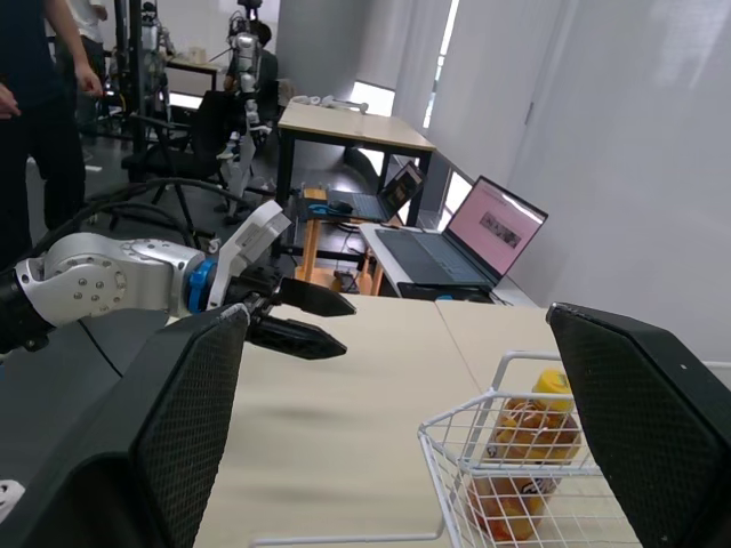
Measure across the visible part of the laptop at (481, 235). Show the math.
True size ≈ 36.1 cm
Endpoints: (408, 273), (535, 208)
Apparent size = √((535 - 408)² + (273 - 208)²) = 143 px
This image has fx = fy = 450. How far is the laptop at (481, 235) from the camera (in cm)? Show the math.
Depth = focal length × true size / apparent size = 450 × 36.1 / 143 = 113.6 cm
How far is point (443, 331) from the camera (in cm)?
65.8
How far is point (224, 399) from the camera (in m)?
0.087
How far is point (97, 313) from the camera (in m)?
0.341
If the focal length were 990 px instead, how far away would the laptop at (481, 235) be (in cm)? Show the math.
Depth = focal length × true size / apparent size = 990 × 36.1 / 143 = 249.9 cm
